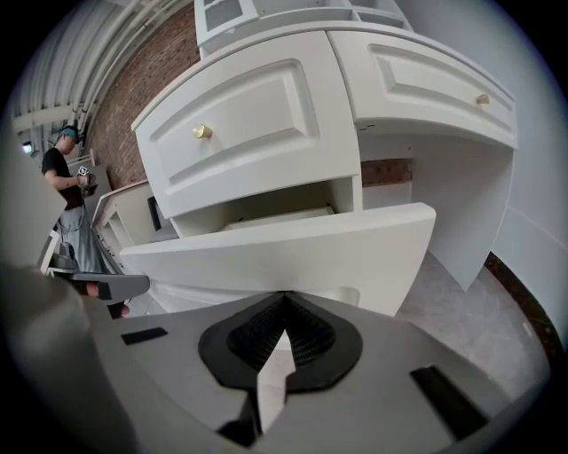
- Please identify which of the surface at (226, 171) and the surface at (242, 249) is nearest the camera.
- The surface at (242, 249).
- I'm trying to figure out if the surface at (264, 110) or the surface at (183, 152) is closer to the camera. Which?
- The surface at (264, 110).
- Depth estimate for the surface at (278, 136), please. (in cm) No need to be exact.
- About 15 cm.
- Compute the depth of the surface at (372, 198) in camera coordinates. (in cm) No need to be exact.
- About 76 cm.
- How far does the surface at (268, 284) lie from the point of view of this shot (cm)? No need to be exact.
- About 10 cm.
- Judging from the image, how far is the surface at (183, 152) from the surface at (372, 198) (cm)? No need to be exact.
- About 93 cm.
